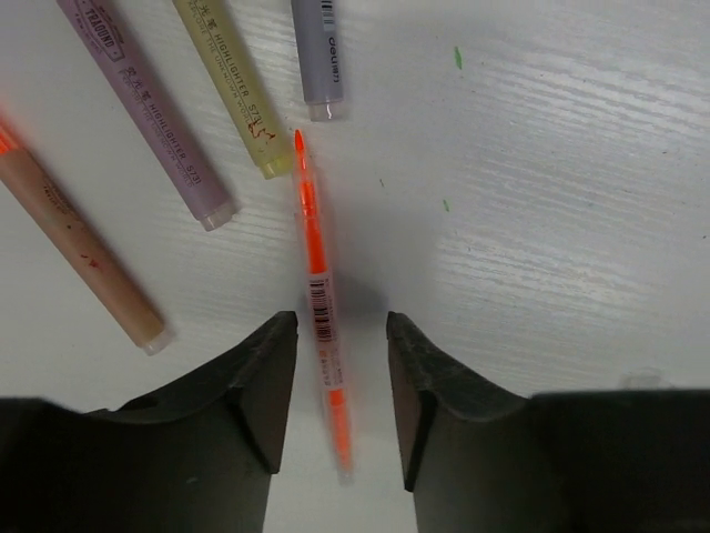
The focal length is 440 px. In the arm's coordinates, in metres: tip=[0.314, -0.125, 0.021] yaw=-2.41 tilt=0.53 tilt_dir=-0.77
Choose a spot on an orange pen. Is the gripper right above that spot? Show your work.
Orange pen: at (322, 294)
Where the gripper would land: (342, 311)
Offset right in the image ≈ -0.008 m
Offset up in the image ≈ 0.008 m
Image right, in the arm's axes = (cos(yaw), sin(yaw)) = (cos(-2.41), sin(-2.41)) = (-0.744, -0.668)
Image up, in the arm's axes = (-sin(yaw), cos(yaw)) = (0.668, -0.744)
Move = offset right × image right + offset up × image up = -0.008 × (-0.744, -0.668) + 0.008 × (0.668, -0.744) = (0.011, -0.001) m
Goal = tip + move = (0.314, -0.125) + (0.011, -0.001) = (0.325, -0.126) m
Distance to move = √(0.011² + (-0.001)²) = 0.011 m
Lined up (within 0.02 m)? 0.011 < 0.02, so yes
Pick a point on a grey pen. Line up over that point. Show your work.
Grey pen: at (312, 49)
Where the gripper would land: (342, 311)
Offset right in the image ≈ -0.006 m
Offset up in the image ≈ 0.083 m
Image right, in the arm's axes = (cos(yaw), sin(yaw)) = (cos(-2.41), sin(-2.41)) = (-0.744, -0.668)
Image up, in the arm's axes = (-sin(yaw), cos(yaw)) = (0.668, -0.744)
Move = offset right × image right + offset up × image up = -0.006 × (-0.744, -0.668) + 0.083 × (0.668, -0.744) = (0.060, -0.058) m
Goal = tip + move = (0.314, -0.125) + (0.060, -0.058) = (0.374, -0.183) m
Distance to move = √(0.060² + (-0.058)²) = 0.083 m
Lined up already (within 0.02 m)? 0.083 ≥ 0.02, so no
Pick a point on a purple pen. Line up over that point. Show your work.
Purple pen: at (117, 54)
Where the gripper would land: (342, 311)
Offset right in the image ≈ -0.060 m
Offset up in the image ≈ 0.082 m
Image right, in the arm's axes = (cos(yaw), sin(yaw)) = (cos(-2.41), sin(-2.41)) = (-0.744, -0.668)
Image up, in the arm's axes = (-sin(yaw), cos(yaw)) = (0.668, -0.744)
Move = offset right × image right + offset up × image up = -0.060 × (-0.744, -0.668) + 0.082 × (0.668, -0.744) = (0.099, -0.021) m
Goal = tip + move = (0.314, -0.125) + (0.099, -0.021) = (0.413, -0.146) m
Distance to move = √(0.099² + (-0.021)²) = 0.101 m
Lined up already (within 0.02 m)? 0.101 ≥ 0.02, so no
